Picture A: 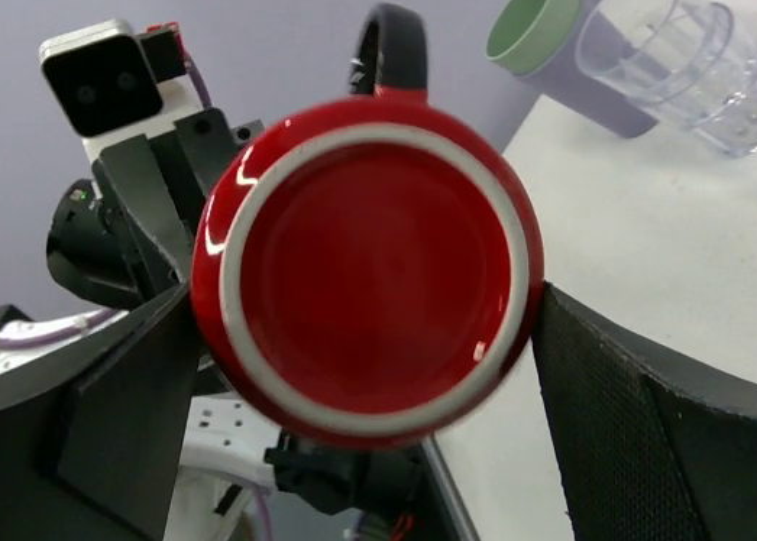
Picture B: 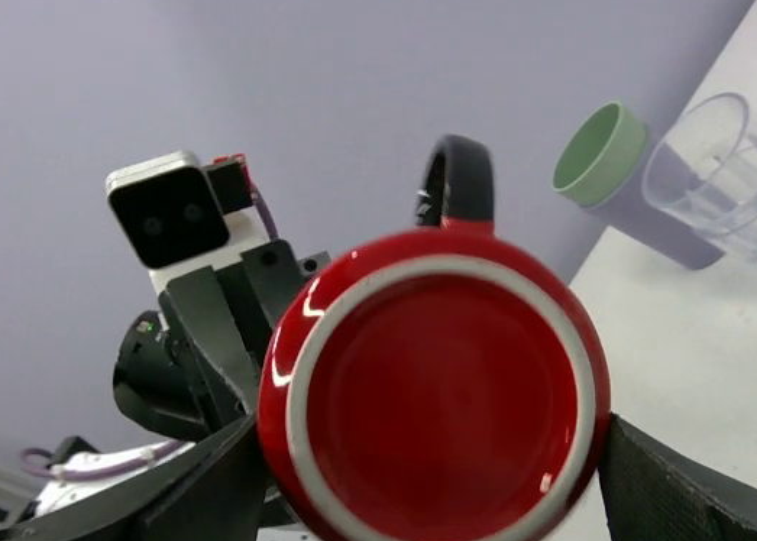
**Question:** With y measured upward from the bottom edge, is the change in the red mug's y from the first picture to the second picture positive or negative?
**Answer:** negative

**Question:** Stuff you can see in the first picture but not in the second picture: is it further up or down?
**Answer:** down

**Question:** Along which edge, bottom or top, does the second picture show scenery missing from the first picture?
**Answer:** top

